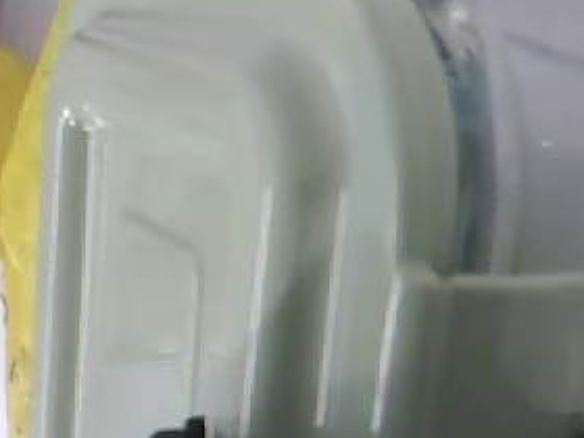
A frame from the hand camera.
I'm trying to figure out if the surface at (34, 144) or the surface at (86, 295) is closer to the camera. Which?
surface at (86, 295)
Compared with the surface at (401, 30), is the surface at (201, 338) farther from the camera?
yep
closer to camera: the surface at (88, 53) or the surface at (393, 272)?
surface at (393, 272)
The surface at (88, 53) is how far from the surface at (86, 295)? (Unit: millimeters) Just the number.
36
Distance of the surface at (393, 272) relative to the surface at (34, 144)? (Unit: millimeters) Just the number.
158
